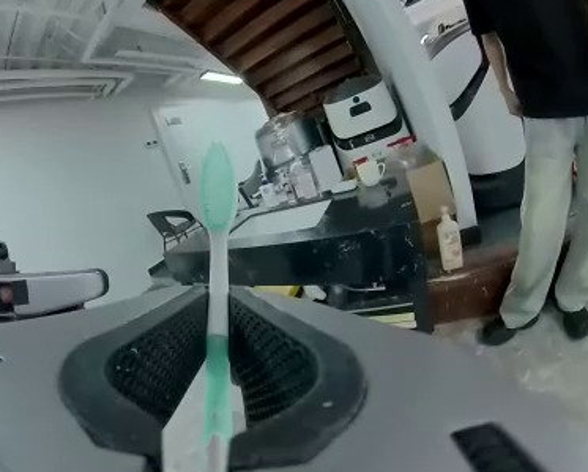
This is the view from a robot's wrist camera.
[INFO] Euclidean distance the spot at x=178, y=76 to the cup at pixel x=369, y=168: 3.14 metres
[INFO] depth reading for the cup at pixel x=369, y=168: 0.92 metres
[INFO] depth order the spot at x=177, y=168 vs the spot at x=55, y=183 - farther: The spot at x=177, y=168
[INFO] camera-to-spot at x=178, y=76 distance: 2.56 metres
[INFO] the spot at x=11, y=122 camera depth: 1.05 metres
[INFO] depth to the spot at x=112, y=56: 1.42 metres
